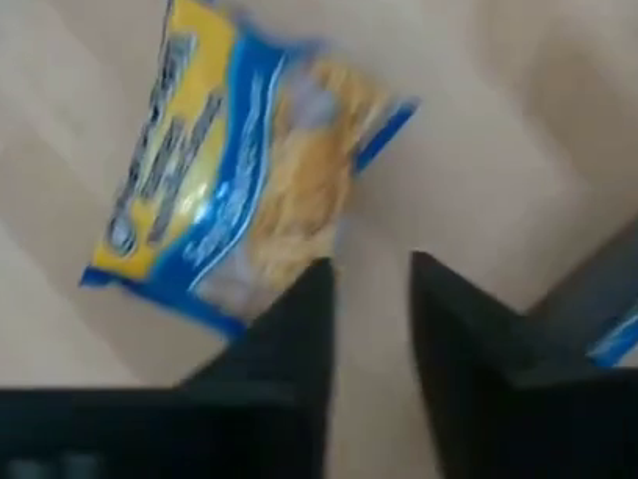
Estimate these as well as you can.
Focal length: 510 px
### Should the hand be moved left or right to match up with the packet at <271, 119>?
Left

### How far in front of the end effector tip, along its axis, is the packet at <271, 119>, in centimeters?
9.7 cm

